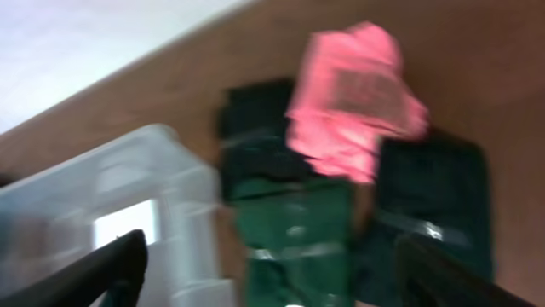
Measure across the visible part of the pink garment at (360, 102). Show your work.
Actual span ≈ 16.6 cm
Edges: (299, 83), (426, 124)
Span in pixels = √((426 - 299)² + (124 - 83)²) = 133 px
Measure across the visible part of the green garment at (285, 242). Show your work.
Actual span ≈ 11.9 cm
Edges: (245, 242), (348, 242)
Span in pixels = 348 - 245 = 103 px
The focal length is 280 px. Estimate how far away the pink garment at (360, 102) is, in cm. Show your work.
Depth = focal length × actual span / span in pixels = 280 × 16.6 / 133 = 34.9 cm
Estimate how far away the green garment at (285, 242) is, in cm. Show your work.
Depth = focal length × actual span / span in pixels = 280 × 11.9 / 103 = 32.3 cm
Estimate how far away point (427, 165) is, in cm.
29.9
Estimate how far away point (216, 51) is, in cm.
48.6
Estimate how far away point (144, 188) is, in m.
0.456
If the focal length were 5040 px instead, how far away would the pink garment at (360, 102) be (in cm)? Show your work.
Depth = focal length × actual span / span in pixels = 5040 × 16.6 / 133 = 629.1 cm
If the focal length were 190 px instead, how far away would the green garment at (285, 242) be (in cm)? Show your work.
Depth = focal length × actual span / span in pixels = 190 × 11.9 / 103 = 22.0 cm
